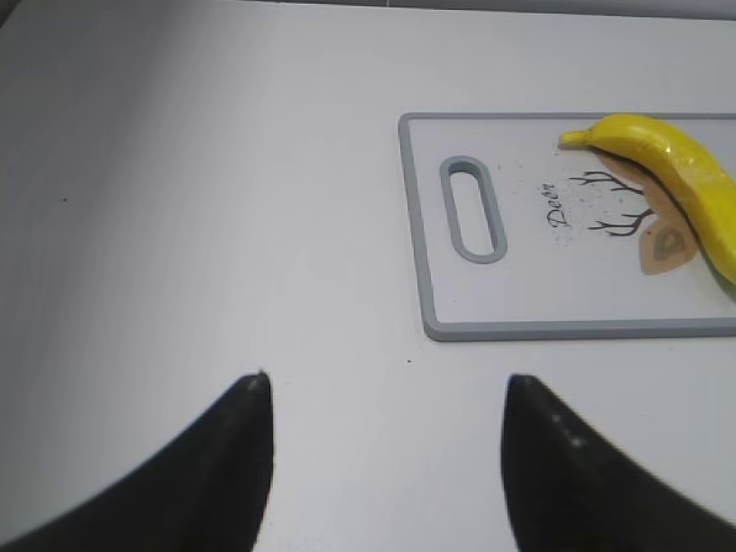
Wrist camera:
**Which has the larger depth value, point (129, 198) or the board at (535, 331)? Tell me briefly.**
Of the two, point (129, 198) and the board at (535, 331), the farther is point (129, 198).

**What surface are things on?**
A plain white tabletop

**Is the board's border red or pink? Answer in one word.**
Grey

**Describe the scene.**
A white cutting board with a grey border and a deer design lies on a white surface, with a yellow banana resting on it. The board extends past the right edge of the view. Two dark, blurry gripper fingers show at the bottom.

